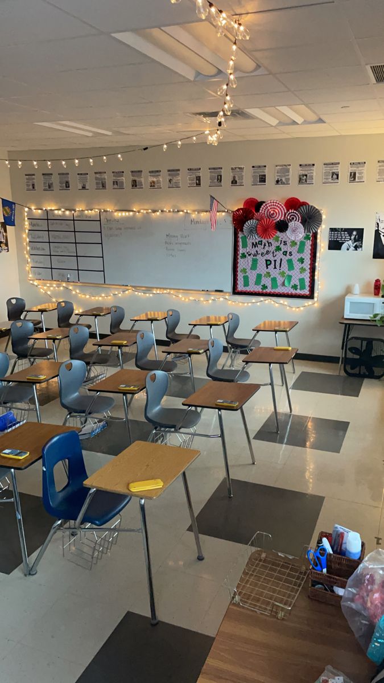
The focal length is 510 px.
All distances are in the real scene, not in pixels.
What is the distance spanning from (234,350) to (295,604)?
682 centimetres

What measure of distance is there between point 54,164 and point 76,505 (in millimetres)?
8060

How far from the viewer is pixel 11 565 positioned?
3.53 m

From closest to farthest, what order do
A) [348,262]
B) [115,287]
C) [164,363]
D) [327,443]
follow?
[327,443], [164,363], [348,262], [115,287]

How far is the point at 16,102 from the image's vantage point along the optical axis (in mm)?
5035

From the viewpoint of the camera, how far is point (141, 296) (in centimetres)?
957

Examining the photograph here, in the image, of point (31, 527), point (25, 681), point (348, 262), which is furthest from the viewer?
point (348, 262)

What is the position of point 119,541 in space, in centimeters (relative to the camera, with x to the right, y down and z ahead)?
(-54, 149, 378)

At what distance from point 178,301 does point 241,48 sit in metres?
6.05

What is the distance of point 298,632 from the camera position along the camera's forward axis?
1884 mm

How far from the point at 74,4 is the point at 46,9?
0.17 m

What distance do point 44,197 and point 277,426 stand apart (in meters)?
7.04

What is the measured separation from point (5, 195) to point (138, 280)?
3336mm

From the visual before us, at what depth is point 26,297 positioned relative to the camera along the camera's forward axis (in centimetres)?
1073

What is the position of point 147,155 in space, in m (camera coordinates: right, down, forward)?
(-0.78, -3.28, 8.92)

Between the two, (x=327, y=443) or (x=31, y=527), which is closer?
(x=31, y=527)

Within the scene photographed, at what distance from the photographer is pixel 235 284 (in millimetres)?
8711

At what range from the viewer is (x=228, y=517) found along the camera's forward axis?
13.3 ft

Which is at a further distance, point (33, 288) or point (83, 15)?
point (33, 288)

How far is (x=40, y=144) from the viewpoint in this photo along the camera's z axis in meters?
8.64

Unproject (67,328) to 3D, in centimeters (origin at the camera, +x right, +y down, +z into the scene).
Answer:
(-194, -21, 792)

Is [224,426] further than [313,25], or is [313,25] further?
[224,426]

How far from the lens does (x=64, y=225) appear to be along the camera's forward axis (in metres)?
10.0
